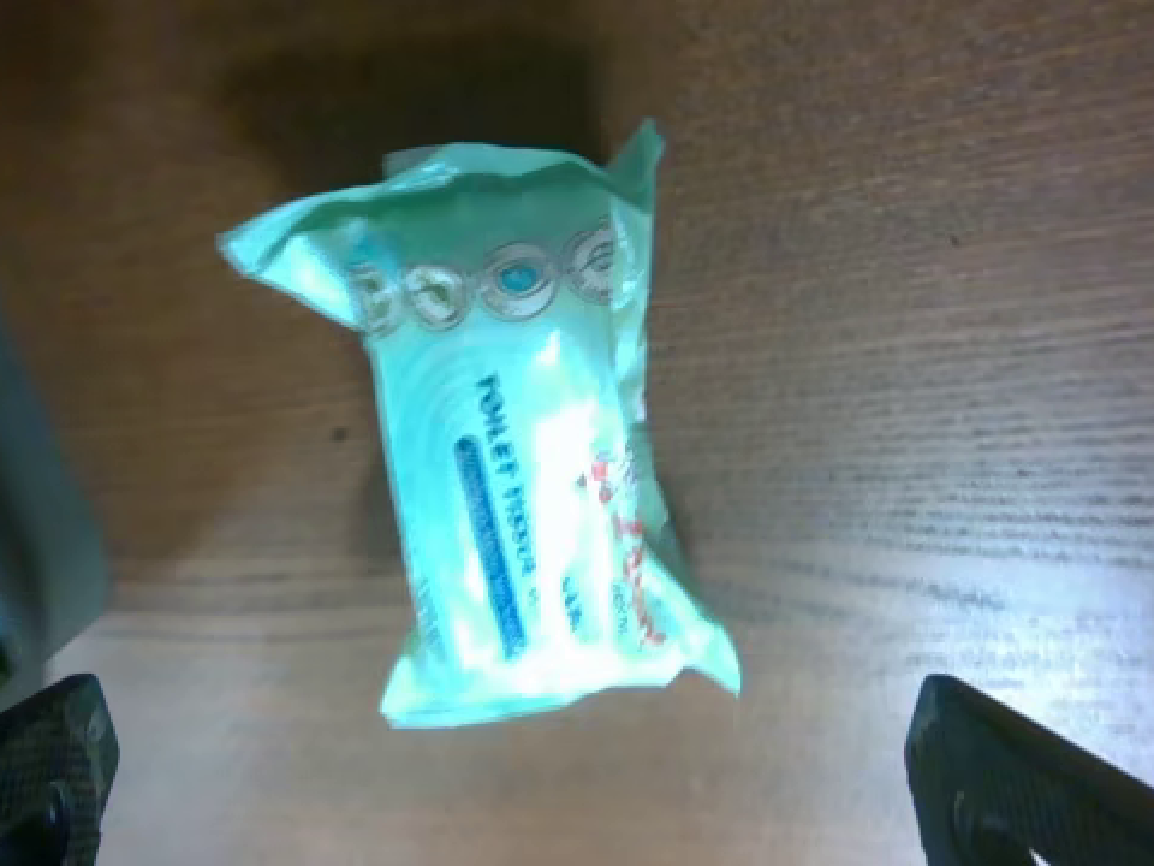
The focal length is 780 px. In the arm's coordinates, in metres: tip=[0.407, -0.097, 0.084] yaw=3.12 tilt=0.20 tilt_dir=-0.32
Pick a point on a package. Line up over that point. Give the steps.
Package: at (477, 261)
Going straight down, the gripper lands at: (571, 512)
Error right in the picture: about -0.017 m
Error up in the picture: about 0.046 m
Picture right, in the arm's axes = (cos(yaw), sin(yaw)) = (cos(3.12), sin(3.12)) = (-1.000, 0.022)
Picture up, in the arm's axes = (-sin(yaw), cos(yaw)) = (-0.022, -1.000)
Move = error right * picture right + error up * picture up = -0.017 * (-1.000, 0.022) + 0.046 * (-0.022, -1.000) = (0.016, -0.046) m
New position = tip + move = (0.407, -0.097) + (0.016, -0.046) = (0.423, -0.143) m
Length of the move = sqrt(0.016^2 + (-0.046)^2) = 0.049 m
Lined up before moving (within 0.02 m)? 0.049 >= 0.02, so no
